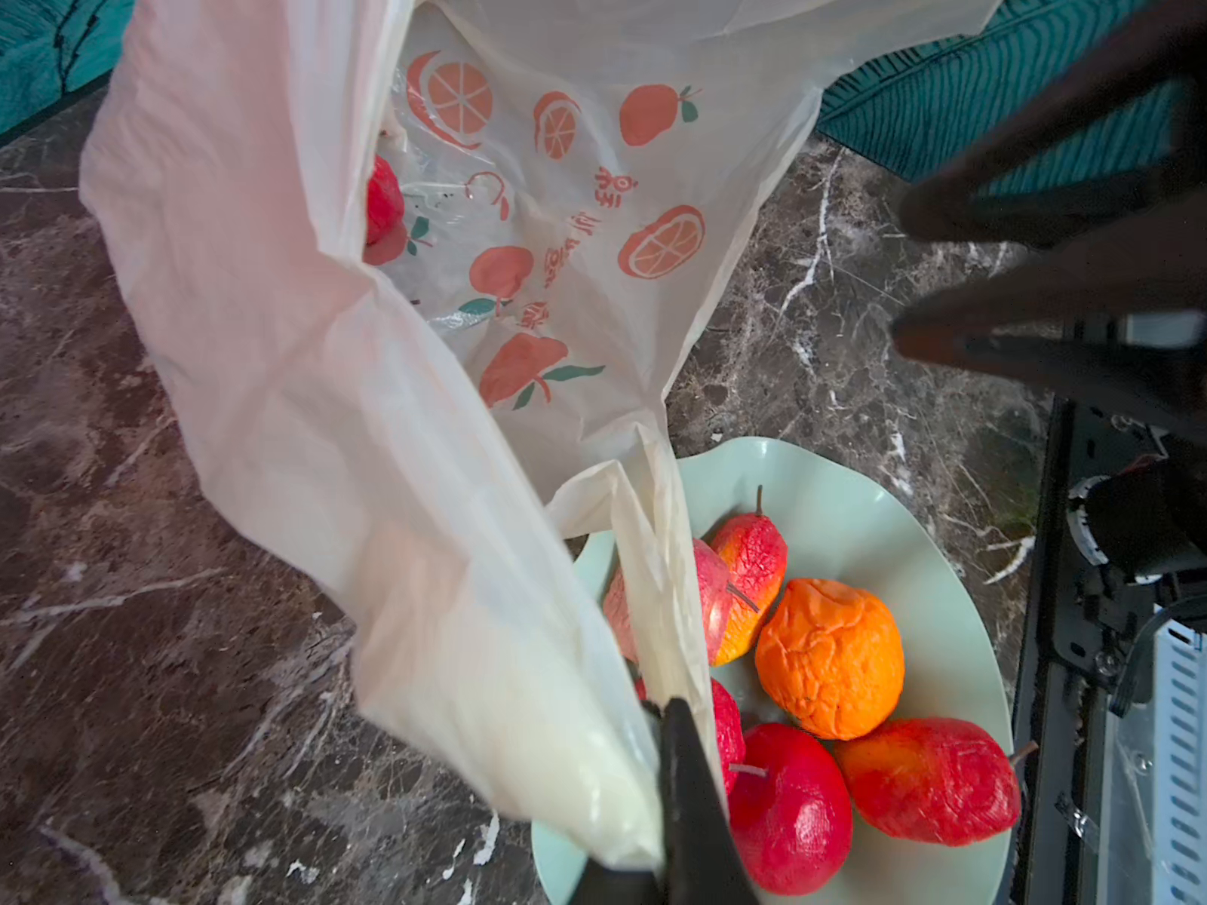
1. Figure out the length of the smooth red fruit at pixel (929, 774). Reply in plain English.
About 6.5cm.
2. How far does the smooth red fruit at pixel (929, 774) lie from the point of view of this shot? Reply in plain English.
It's about 20.8cm away.
